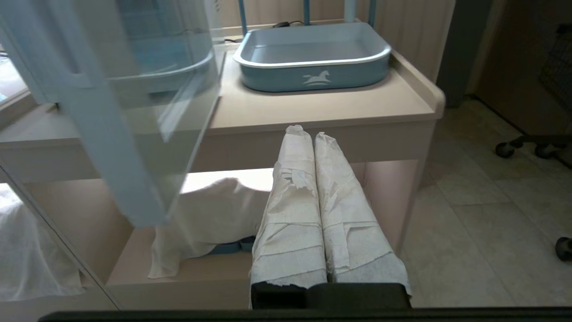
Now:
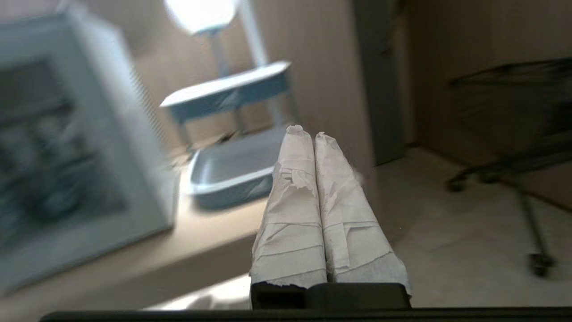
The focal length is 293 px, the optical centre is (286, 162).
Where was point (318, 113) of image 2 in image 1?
[393, 23]
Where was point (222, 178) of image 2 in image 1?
[275, 60]
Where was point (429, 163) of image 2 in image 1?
[485, 120]
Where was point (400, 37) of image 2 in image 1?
out of view
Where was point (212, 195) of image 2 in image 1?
[263, 75]
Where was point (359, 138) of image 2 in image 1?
[427, 66]
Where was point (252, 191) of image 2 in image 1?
[309, 79]
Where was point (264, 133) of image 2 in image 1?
[331, 26]
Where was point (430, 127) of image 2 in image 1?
[501, 82]
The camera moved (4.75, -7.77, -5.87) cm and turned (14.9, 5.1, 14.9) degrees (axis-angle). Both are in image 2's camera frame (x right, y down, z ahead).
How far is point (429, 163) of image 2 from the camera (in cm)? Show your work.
Same point in image 1: (485, 120)
Lens distortion: small
With the camera's turn undone = (485, 120) rotated by (-14.9, -5.1, -14.9) degrees = (439, 153)
Parallax in x = 439 − 429 = 10 px
Pixels from centre = 439 − 286 = 153 px
Depth = (focal length × move right − pixels from centre × move ahead) ÷ parallax = (293 × 4.75 − 153 × (-5.87)) ÷ 10 = (1391.75 − (-898.11)) ÷ 10 = 2289.86 ÷ 10 = 229.0 cm
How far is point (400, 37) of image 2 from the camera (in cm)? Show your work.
Same point in image 1: out of view, so can't triangulate
Depth by eye ≈ 231.7 cm
